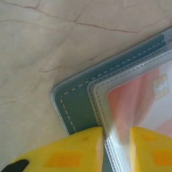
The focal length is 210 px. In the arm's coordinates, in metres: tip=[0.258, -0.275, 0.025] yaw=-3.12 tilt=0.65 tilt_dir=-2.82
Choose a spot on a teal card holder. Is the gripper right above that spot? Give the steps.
Teal card holder: at (75, 109)
Spot straight below the gripper: (113, 135)
Gap right in the picture ≈ -0.016 m
Gap up in the picture ≈ 0.017 m
Picture right, in the arm's axes = (cos(yaw), sin(yaw)) = (cos(-3.12), sin(-3.12)) = (-1.000, -0.022)
Picture up, in the arm's axes = (-sin(yaw), cos(yaw)) = (0.022, -1.000)
Move = gap right × picture right + gap up × picture up = -0.016 × (-1.000, -0.022) + 0.017 × (0.022, -1.000) = (0.016, -0.017) m
Goal = tip + move = (0.258, -0.275) + (0.016, -0.017) = (0.274, -0.292) m
Distance to move = √(0.016² + (-0.017)²) = 0.023 m
Lined up (within 0.02 m)? 0.023 ≥ 0.02, so no
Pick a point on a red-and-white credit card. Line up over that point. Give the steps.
Red-and-white credit card: at (159, 101)
Spot straight below the gripper: (113, 135)
Gap right in the picture ≈ 0.028 m
Gap up in the picture ≈ 0.009 m
Picture right, in the arm's axes = (cos(yaw), sin(yaw)) = (cos(-3.12), sin(-3.12)) = (-1.000, -0.022)
Picture up, in the arm's axes = (-sin(yaw), cos(yaw)) = (0.022, -1.000)
Move = gap right × picture right + gap up × picture up = 0.028 × (-1.000, -0.022) + 0.009 × (0.022, -1.000) = (-0.028, -0.010) m
Goal = tip + move = (0.258, -0.275) + (-0.028, -0.010) = (0.230, -0.285) m
Distance to move = √((-0.028)² + (-0.010)²) = 0.030 m
Lined up already (within 0.02 m)? 0.030 ≥ 0.02, so no
